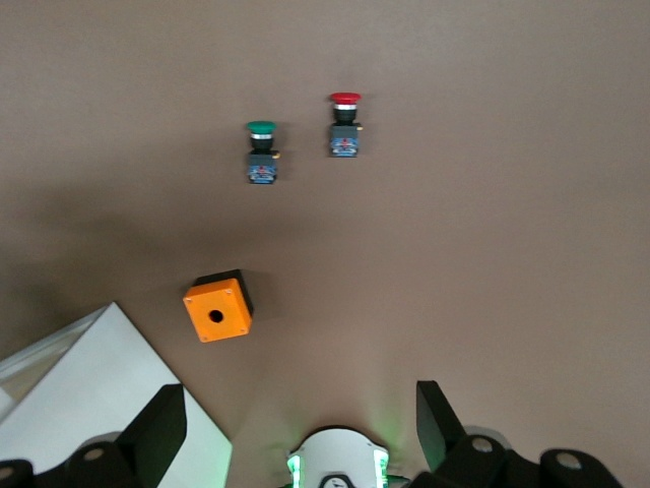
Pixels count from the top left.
Measured along the approach axis, the fingertips are short of the orange box at (217, 300) by 0.387 m.
With the gripper as reference, the orange box at (217, 300) sits to the left.
